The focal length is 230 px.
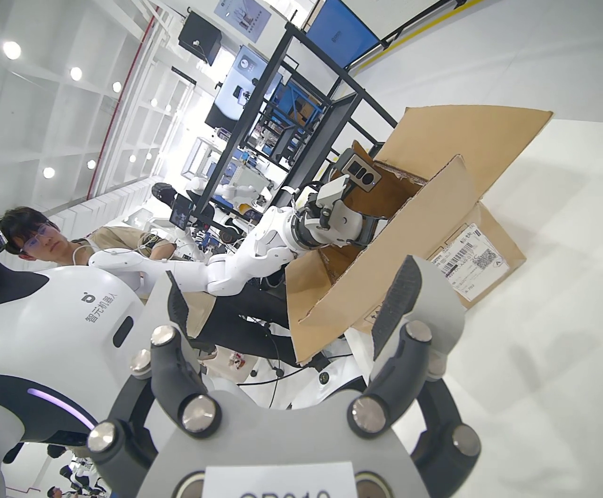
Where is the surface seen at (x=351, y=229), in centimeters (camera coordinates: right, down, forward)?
(7.7, -2.7, 30.6)

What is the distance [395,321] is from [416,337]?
0.037 feet

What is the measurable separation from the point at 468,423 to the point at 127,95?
6045mm

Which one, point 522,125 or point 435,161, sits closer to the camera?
point 522,125

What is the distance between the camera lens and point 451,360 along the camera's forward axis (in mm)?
349

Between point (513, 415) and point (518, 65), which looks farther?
point (518, 65)

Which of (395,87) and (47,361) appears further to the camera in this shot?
(395,87)

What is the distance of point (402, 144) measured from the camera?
1.407 ft

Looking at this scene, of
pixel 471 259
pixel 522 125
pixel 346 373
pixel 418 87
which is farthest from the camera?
pixel 418 87

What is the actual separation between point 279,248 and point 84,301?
328 mm

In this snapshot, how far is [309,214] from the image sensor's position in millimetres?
307

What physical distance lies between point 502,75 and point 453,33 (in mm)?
1089

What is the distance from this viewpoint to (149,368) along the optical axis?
0.075m

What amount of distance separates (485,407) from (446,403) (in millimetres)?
341

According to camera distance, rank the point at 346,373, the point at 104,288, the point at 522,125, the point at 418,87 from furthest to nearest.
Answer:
the point at 418,87
the point at 346,373
the point at 104,288
the point at 522,125

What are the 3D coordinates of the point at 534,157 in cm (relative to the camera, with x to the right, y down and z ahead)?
(41.8, -16.3, 35.3)

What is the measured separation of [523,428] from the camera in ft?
0.798

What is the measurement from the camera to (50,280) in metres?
0.358

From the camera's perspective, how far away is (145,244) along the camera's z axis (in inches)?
41.38

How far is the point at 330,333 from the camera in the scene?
1.199 feet

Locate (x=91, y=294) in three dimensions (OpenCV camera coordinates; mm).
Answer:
(-341, 73, 375)

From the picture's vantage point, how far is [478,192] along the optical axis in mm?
261

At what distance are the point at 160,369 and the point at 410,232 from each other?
11.45 inches
